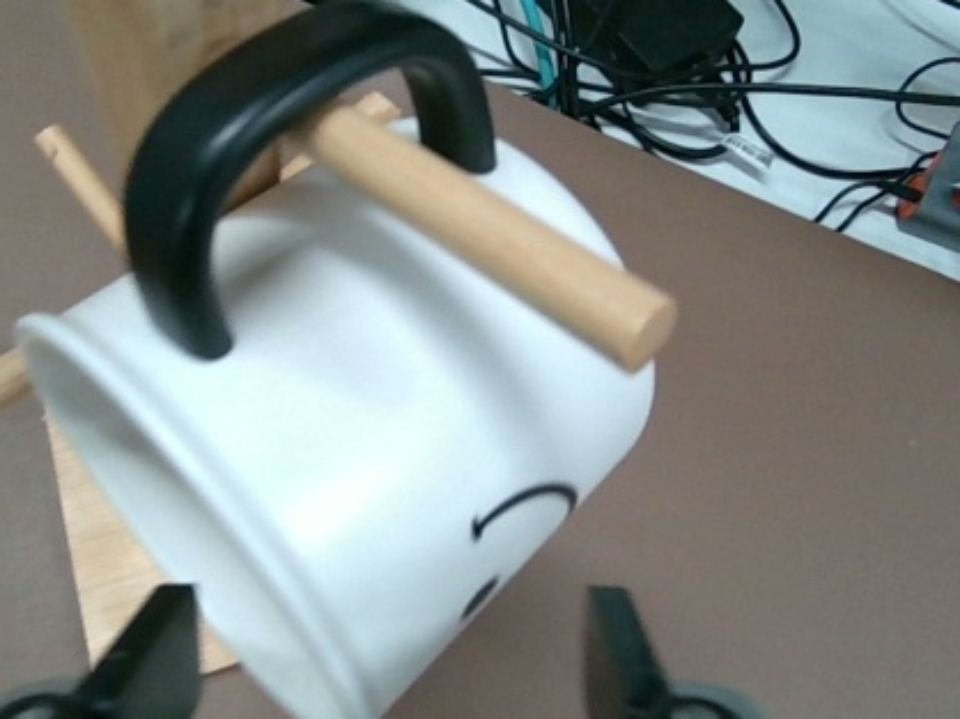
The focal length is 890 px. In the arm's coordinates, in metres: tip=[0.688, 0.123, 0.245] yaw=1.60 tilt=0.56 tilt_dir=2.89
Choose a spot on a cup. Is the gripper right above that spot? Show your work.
Cup: pixel (350, 467)
Spot straight below the gripper: (390, 654)
Gap right in the image ≈ -0.010 m
Gap up in the image ≈ 0.021 m
Image right, in the arm's axes = (cos(yaw), sin(yaw)) = (cos(1.60), sin(1.60)) = (-0.029, 1.000)
Image up, in the arm's axes = (-sin(yaw), cos(yaw)) = (-1.000, -0.029)
Move = gap right × image right + gap up × image up = -0.010 × (-0.029, 1.000) + 0.021 × (-1.000, -0.029) = (-0.021, -0.011) m
New position = tip + move = (0.688, 0.123) + (-0.021, -0.011) = (0.667, 0.112) m
Distance to move = √((-0.021)² + (-0.011)²) = 0.024 m
Lined up (within 0.02 m)? 0.024 ≥ 0.02, so no
